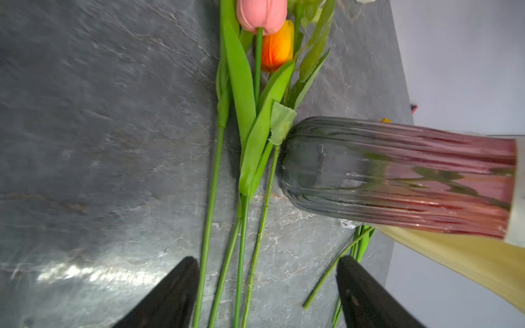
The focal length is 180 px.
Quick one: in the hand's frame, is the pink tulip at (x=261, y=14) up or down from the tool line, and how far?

For the arm to point straight at the pink tulip at (x=261, y=14), its up/down shift in the gripper's own frame is 4.5 inches up.

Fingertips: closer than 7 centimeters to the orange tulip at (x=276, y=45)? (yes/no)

No.

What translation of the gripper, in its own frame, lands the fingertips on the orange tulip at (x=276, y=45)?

It's 0.4 inches right, 3.9 inches up and 4.4 inches forward.

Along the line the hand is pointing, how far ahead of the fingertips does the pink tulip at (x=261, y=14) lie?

Roughly 3.7 inches ahead of the tips.

